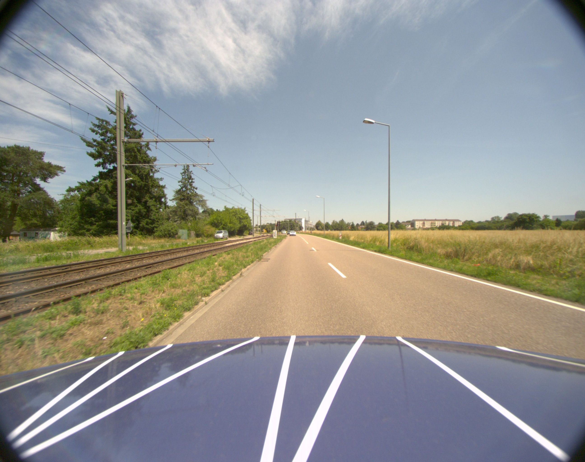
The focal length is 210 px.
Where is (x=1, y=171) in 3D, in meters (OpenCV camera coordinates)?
(-41.28, -8.77, 28.97)

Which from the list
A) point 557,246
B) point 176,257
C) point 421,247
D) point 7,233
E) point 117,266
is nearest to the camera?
point 557,246

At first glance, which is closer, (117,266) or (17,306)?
(17,306)

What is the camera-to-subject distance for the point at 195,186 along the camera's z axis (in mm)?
43616

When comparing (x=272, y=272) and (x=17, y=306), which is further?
(x=272, y=272)

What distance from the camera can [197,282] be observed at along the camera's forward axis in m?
6.17

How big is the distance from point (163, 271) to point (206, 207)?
6291 centimetres

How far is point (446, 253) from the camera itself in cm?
986

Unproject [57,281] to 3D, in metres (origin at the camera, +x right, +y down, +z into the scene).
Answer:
(-8.17, 1.67, 7.10)

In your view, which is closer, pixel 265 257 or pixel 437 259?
pixel 437 259

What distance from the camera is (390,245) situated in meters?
13.6

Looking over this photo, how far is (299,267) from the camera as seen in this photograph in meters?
9.37

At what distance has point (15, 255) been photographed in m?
13.6

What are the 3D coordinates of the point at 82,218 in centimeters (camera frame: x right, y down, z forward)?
(-3175, -224, 3090)

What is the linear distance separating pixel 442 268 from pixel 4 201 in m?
47.9

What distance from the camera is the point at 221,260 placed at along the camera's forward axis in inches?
379

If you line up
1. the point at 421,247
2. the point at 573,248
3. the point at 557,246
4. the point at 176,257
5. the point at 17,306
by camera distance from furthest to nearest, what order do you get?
the point at 176,257 → the point at 421,247 → the point at 557,246 → the point at 573,248 → the point at 17,306

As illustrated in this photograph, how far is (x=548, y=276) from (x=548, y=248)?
241 centimetres

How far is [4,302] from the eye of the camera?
4969 mm

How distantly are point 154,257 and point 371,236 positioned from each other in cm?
1855

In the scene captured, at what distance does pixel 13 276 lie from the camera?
7.26 metres

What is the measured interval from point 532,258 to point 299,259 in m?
9.12

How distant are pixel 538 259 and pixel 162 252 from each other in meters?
19.6
